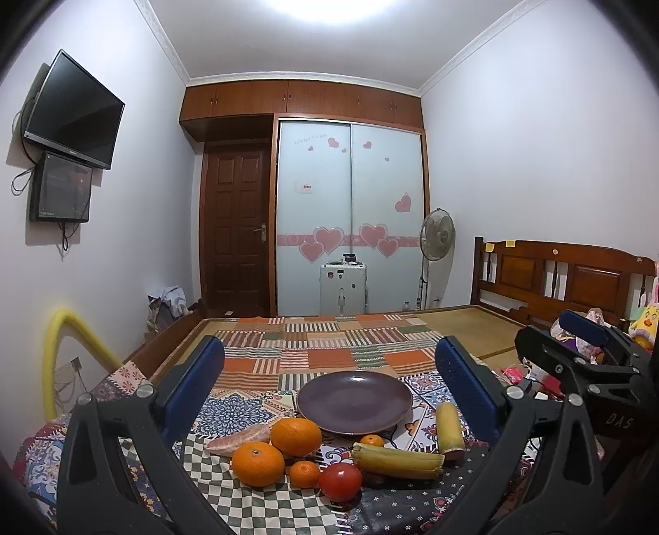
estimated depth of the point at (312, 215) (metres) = 2.3
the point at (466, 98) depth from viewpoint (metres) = 1.6
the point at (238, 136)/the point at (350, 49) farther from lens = point at (238, 136)
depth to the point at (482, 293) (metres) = 1.6
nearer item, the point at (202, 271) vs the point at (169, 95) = point at (169, 95)
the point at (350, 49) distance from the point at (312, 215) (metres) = 1.6
